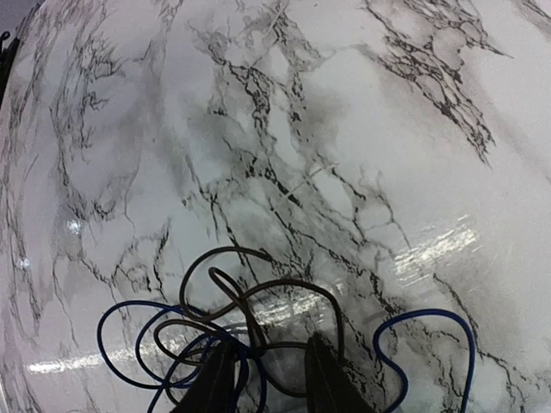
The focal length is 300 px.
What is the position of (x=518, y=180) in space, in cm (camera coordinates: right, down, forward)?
(9.3, -0.9, 8.3)

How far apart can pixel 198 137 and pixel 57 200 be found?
0.380ft

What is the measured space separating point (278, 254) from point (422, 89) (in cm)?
8.7

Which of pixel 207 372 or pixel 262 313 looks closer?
pixel 207 372

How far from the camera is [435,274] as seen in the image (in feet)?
0.29

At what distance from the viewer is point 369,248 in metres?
0.10

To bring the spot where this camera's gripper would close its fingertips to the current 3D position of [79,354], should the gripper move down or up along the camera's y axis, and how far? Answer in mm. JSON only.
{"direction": "down", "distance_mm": 34}

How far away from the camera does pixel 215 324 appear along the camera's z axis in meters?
0.11

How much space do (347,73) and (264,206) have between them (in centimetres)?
6.6

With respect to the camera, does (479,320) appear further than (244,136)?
No

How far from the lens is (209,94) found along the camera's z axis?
0.14 m

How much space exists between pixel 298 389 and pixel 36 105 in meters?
0.31

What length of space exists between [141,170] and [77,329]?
0.323ft

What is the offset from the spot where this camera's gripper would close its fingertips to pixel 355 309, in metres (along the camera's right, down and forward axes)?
(0.029, -0.016, 0.001)

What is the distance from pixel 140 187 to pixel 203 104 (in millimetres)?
51

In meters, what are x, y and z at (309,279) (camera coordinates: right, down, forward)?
(0.015, 0.026, 0.102)

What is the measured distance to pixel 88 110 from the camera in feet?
0.56

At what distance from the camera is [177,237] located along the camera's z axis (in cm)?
12.4

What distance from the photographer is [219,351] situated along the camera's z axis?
0.297 feet

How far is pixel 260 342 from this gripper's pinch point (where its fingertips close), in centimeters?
1.0

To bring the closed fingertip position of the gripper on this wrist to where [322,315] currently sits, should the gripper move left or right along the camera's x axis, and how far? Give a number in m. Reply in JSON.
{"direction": "right", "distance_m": 0.018}

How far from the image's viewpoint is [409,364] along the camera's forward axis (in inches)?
3.31

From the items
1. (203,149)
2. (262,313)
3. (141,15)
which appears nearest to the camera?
(262,313)

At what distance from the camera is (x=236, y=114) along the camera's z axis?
0.420 feet

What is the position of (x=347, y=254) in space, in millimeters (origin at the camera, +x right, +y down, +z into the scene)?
(28, 17, 100)

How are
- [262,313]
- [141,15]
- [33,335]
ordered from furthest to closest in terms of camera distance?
[141,15], [33,335], [262,313]
